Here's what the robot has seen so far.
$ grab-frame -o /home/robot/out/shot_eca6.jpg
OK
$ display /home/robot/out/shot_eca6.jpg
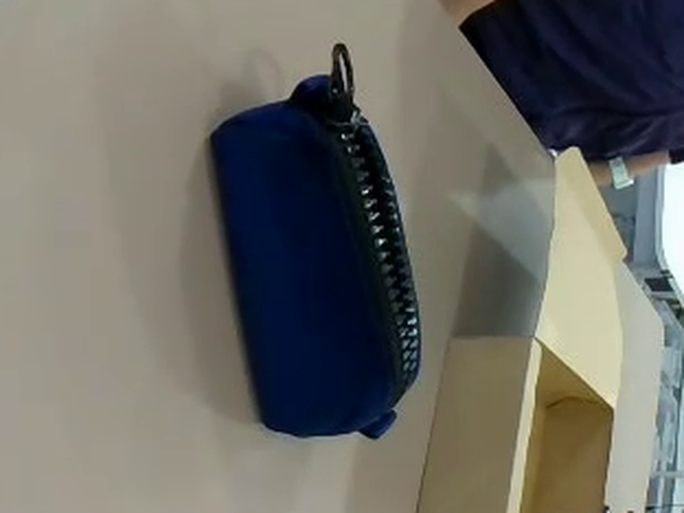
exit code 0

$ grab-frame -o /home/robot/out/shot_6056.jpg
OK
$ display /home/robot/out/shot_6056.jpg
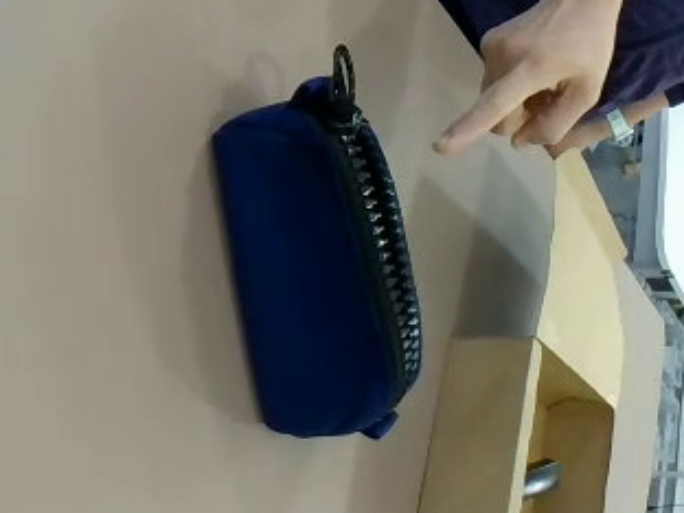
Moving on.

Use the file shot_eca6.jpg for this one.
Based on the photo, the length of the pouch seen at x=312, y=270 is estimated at 20.5 centimeters.
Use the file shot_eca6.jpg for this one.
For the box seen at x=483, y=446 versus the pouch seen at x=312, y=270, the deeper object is the box.
